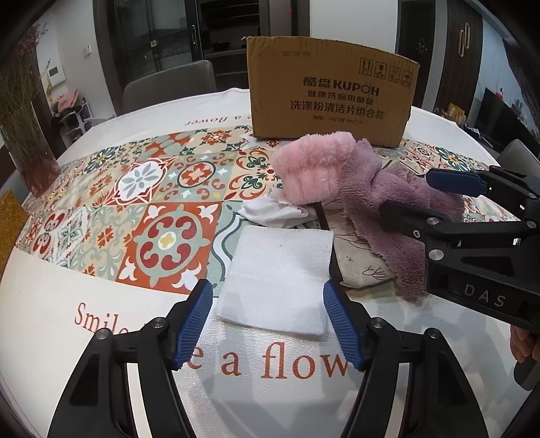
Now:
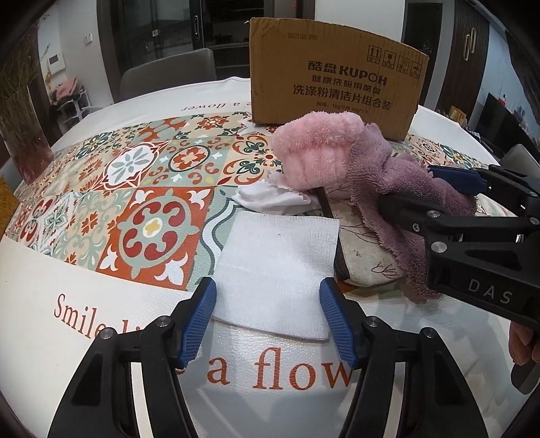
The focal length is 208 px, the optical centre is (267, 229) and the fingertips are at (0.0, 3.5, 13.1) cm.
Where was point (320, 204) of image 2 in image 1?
[317, 215]
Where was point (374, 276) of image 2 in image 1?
[365, 278]
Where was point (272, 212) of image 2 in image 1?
[274, 224]
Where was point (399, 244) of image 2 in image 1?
[387, 249]
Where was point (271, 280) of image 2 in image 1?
[274, 286]
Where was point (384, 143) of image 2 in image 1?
[373, 159]
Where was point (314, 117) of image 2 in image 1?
[308, 140]
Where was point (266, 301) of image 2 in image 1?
[270, 304]
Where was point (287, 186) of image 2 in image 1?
[287, 201]
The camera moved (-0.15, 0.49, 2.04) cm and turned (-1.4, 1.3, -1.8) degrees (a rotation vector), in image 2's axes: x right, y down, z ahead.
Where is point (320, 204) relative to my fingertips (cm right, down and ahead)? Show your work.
Same point in image 1: (317, 215)
Lens distortion: small
Corrected for the turn = (317, 215) rotated by (1.4, -1.3, 1.8) degrees = (313, 211)
Disparity in x = 313 − 320 = -7 px, too small to triangulate
Depth ≈ 15.4 cm
Right of the camera = (x − centre x) × depth ÷ focal length = (320 − 267) × 15.4 ÷ 208 = 3.9 cm
Down from the camera = (y − centre y) × depth ÷ focal length = (204 − 229) × 15.4 ÷ 208 = -1.9 cm
From the fingertips = (right, down, depth) − fingertips = (3.9, -1.9, 15.4) − (0.0, 3.5, 13.1) = (3.9, -5.4, 2.3) cm
Between the fingers? no
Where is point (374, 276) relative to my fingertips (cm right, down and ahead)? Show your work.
Same point in image 1: (365, 278)
Lens distortion: too large to triangulate
Depth ≈ 11.2 cm
Right of the camera ≈ 6.5 cm
Down from the camera ≈ 2.9 cm
From the fingertips = (right, down, depth) − fingertips = (6.5, 2.9, 11.2) − (0.0, 3.5, 13.1) = (6.5, -0.6, -1.9) cm
Between the fingers? no
